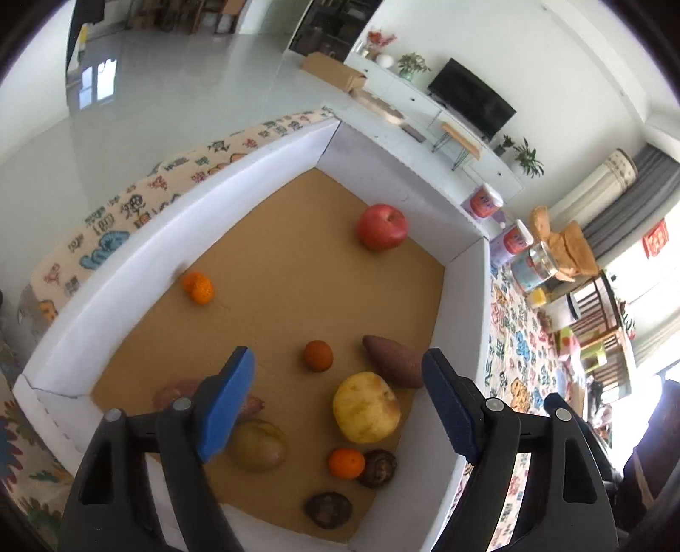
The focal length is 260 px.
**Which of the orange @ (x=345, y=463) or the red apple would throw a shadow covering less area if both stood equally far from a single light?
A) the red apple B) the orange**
B)

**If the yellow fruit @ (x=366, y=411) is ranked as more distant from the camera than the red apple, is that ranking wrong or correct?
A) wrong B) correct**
A)

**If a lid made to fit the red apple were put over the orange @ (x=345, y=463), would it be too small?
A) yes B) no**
B)

